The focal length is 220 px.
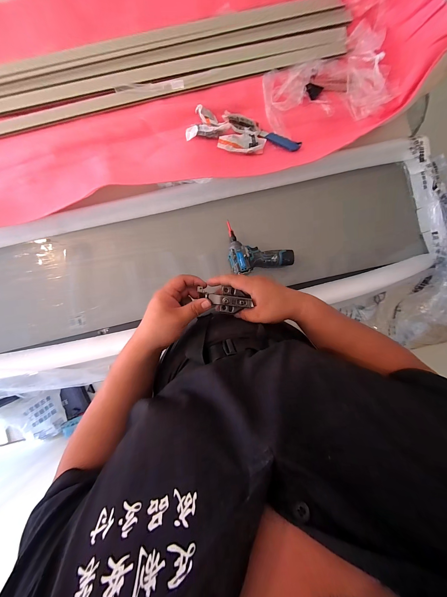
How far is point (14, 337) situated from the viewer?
2.733ft

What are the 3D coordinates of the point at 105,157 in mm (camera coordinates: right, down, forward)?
(-406, -484, 745)

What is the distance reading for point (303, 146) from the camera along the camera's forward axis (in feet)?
2.422

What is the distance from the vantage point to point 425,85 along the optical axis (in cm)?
71.8

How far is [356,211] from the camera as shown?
82.2 centimetres

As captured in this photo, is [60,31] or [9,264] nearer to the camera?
[9,264]

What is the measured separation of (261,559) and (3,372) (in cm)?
98.2

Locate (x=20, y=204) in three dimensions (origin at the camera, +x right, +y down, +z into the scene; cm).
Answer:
(-69.2, -32.1, 74.1)

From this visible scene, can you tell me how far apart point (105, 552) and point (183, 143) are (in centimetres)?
89.8

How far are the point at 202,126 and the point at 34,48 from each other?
0.931 m

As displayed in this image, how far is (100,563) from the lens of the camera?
0.157 meters

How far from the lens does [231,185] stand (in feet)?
2.345

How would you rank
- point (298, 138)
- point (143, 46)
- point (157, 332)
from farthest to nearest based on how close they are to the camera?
1. point (143, 46)
2. point (298, 138)
3. point (157, 332)

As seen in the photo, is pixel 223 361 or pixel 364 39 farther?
pixel 364 39

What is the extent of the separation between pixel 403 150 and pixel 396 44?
434 mm

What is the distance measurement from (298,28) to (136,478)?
4.609 ft

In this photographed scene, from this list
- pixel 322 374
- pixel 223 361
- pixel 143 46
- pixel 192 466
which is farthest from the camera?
pixel 143 46

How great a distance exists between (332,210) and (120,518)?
0.953m

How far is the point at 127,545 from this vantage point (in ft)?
0.532

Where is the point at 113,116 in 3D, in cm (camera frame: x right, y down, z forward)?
(-38.0, -62.6, 75.0)

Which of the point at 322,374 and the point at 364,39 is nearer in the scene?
the point at 322,374

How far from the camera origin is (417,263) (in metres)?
0.774

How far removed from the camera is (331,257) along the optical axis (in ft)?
2.611
